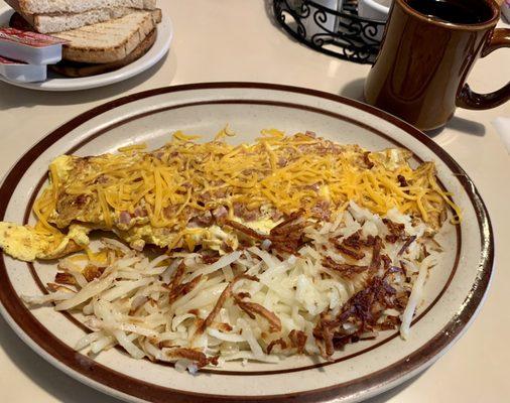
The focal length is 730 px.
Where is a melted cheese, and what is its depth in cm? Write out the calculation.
Pixel: (243, 183)
Edge pixels: (46, 189), (433, 177)
Size in pixels = √((433 − 46)² + (189 − 177)²) = 387 px
True size ≈ 25.0 cm
Distance = focal length × true size / size in pixels = 730 × 25.0 / 387 = 47.2 cm
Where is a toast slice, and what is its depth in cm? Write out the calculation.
Pixel: (102, 37)
Edge pixels: (13, 27), (154, 27)
Size in pixels = 154 − 13 = 141 px
True size ≈ 11.1 cm
Distance = focal length × true size / size in pixels = 730 × 11.1 / 141 = 57.5 cm
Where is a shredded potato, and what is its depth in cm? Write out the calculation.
Pixel: (254, 292)
Edge pixels: (27, 301), (432, 265)
Size in pixels = √((432 − 27)² + (301 − 265)²) = 407 px
True size ≈ 23.8 cm
Distance = focal length × true size / size in pixels = 730 × 23.8 / 407 = 42.7 cm
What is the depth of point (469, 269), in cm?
43.7
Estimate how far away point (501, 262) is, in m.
0.479
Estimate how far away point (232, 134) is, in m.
0.532
